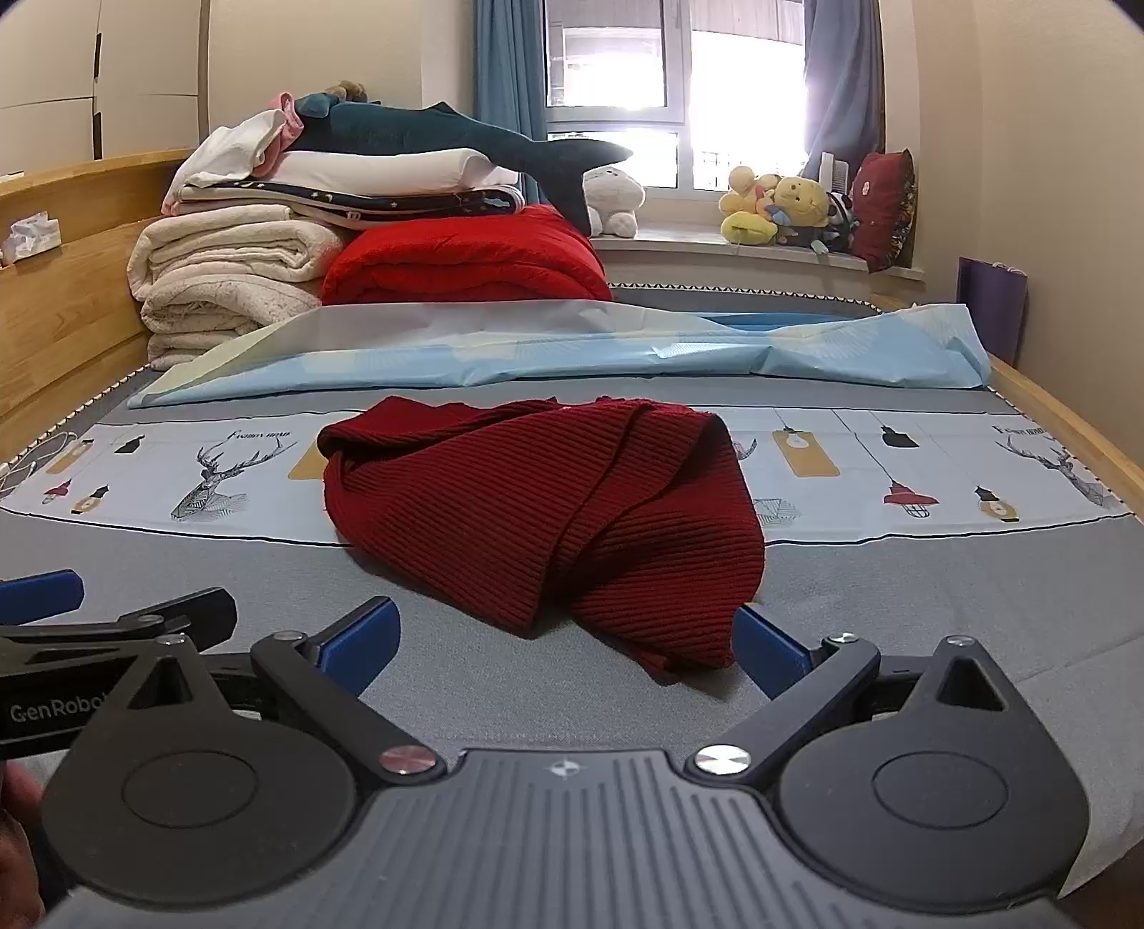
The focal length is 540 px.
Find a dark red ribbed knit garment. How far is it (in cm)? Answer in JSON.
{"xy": [544, 515], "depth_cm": 39.3}
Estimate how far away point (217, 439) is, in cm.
72.1
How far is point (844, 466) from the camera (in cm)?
59.1
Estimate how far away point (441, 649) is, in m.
0.38
